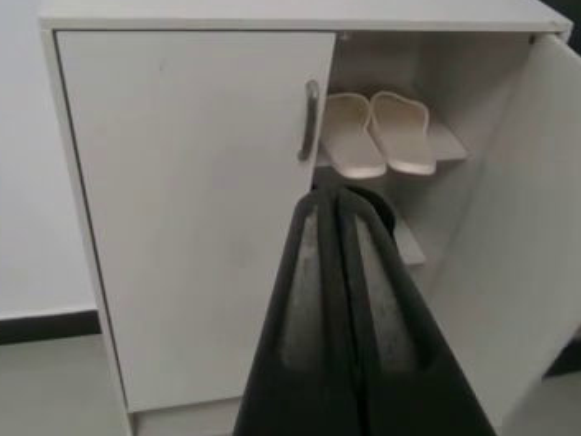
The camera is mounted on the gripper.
The actual distance between the point at (129,405) and the point at (171,201) is close to 46 cm.
In this image, the depth of the point at (58,51) is roughly 48 cm.
The point at (232,221) has a depth from the camera of 68 cm.
In camera coordinates, the point at (529,293) has a depth of 73 cm.
The z-distance from the camera to the point at (129,405) is 91 cm.
In this image, the depth of the point at (171,201) is roughly 63 cm.
